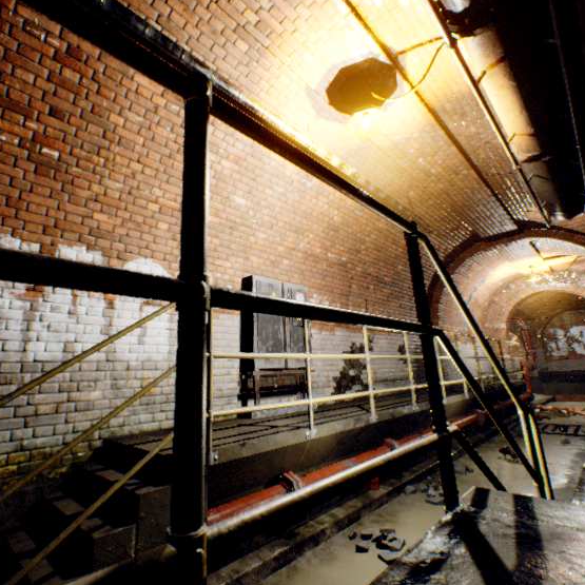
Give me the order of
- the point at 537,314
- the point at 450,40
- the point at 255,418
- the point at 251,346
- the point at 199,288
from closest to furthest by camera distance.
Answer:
the point at 199,288 < the point at 450,40 < the point at 255,418 < the point at 251,346 < the point at 537,314

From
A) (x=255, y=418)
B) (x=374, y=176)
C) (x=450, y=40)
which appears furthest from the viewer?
(x=374, y=176)

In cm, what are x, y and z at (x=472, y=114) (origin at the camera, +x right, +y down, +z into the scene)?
(238, -237, 452)

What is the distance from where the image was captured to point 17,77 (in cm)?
277

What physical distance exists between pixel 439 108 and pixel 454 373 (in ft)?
28.9

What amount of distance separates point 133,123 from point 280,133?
1.84 m

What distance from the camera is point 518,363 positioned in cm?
4288

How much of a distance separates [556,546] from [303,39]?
403cm

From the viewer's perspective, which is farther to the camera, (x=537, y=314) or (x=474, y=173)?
(x=537, y=314)

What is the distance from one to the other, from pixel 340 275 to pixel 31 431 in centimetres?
533

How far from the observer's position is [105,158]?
3.45 metres

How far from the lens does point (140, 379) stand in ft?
12.0

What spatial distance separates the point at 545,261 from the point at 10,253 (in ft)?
46.4

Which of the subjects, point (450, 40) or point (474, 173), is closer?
point (450, 40)

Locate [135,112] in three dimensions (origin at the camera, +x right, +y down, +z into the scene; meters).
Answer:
(-1.65, -1.89, 3.43)

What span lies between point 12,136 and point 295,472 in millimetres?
4201

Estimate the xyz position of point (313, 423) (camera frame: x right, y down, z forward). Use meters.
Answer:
(0.22, 1.44, 3.78)

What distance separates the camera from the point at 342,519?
349 cm

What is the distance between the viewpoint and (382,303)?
26.5ft

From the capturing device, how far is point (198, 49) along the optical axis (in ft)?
10.8

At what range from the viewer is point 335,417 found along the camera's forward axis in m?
4.14

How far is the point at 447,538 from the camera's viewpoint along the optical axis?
1.16 metres

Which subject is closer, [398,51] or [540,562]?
[540,562]
